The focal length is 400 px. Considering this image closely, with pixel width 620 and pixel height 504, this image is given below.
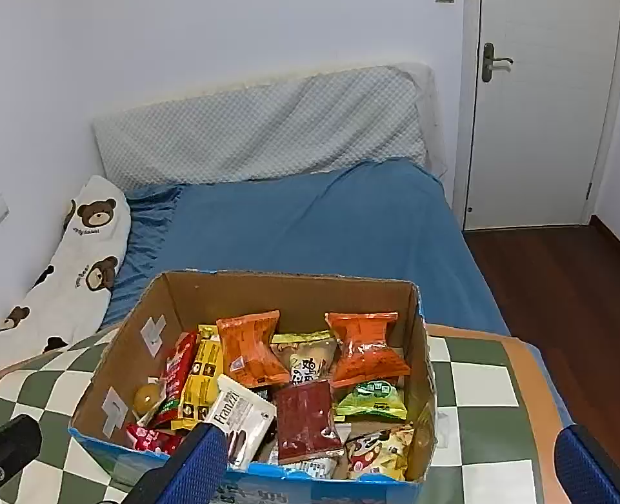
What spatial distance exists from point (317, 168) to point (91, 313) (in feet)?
3.53

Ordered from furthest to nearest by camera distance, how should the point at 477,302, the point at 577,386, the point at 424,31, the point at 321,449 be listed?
1. the point at 424,31
2. the point at 577,386
3. the point at 477,302
4. the point at 321,449

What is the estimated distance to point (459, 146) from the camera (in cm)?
176.2

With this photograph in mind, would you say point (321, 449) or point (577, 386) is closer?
point (321, 449)

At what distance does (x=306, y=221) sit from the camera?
138.8cm

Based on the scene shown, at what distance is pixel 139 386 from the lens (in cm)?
43.9

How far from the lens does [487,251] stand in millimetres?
1873

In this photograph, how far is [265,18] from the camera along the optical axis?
4.794ft

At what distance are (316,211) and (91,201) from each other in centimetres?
92.1

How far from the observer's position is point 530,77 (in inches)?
59.76

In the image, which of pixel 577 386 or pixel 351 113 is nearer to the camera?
pixel 577 386

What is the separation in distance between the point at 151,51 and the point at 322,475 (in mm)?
1776

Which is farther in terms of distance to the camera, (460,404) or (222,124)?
(222,124)

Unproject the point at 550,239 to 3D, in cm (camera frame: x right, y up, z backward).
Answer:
(130.0, 10.6, -190.5)

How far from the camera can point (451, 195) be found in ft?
6.22

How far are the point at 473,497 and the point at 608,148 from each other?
6.940ft

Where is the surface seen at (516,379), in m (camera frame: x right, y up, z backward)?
(0.257, -0.157, -0.435)

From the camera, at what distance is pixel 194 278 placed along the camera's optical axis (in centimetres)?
49.7

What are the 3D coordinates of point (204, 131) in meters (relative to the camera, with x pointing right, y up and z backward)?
(-0.472, 0.531, -1.661)

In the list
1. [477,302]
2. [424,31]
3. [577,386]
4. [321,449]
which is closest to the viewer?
[321,449]

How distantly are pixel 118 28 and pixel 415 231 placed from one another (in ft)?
5.11

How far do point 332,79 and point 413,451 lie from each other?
4.998ft

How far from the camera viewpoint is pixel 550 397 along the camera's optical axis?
39.6cm
